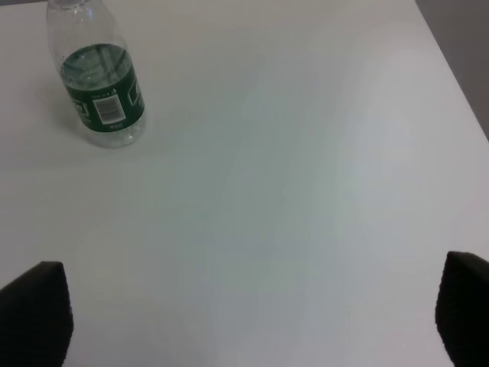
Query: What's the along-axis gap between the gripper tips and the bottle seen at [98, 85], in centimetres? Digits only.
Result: 27.8
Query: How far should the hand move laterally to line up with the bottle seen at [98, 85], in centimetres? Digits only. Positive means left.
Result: 11.9
